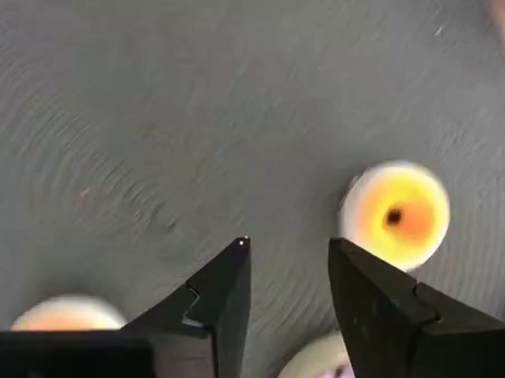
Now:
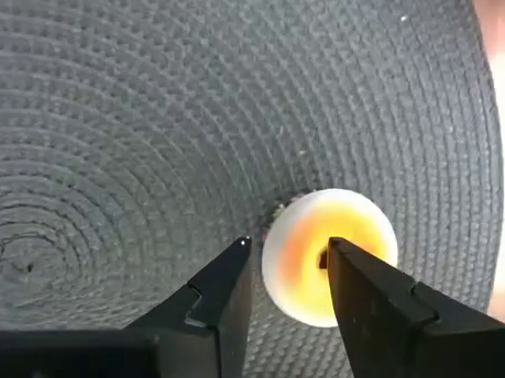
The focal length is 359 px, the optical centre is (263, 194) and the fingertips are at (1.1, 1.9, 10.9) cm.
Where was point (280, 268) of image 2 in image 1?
[354, 228]
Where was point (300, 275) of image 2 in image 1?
[371, 233]
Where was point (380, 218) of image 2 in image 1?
[433, 184]
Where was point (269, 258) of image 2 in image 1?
[347, 219]
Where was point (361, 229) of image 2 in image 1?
[417, 195]
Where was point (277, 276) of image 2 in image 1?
[353, 233]
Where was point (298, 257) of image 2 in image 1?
[368, 219]
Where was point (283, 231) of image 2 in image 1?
[355, 199]
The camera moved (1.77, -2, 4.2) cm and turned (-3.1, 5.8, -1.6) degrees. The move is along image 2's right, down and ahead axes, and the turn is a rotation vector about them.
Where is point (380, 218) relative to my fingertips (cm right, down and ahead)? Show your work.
Match in image 1: (433, 184)
Lens distortion: small
With the camera's turn undone = (433, 184) rotated by (3.1, -5.8, 1.6) degrees = (391, 169)
Parallax in y = 169 - 218 = -49 px
Pixels from centre = 169 - 194 = -25 px
Depth = (focal length * move down - pixels from centre * move ahead) / parallax = (359 * (-2) - (-25) * 4.2) / (-49) = (-718 - (-105)) / (-49) = -613 / (-49) = 12.5 cm
Right of the camera = (x - centre x) * depth / focal length = (380 - 263) * 12.5 / 359 = 4.1 cm
Down from the camera = (y - centre y) * depth / focal length = (218 - 194) * 12.5 / 359 = 0.8 cm
Offset = (right, down, depth) - fingertips = (4.1, 0.8, 12.5) - (1.1, 1.9, 10.9) = (3.0, -1.1, 1.6) cm
Is that point where the fingertips would close? no
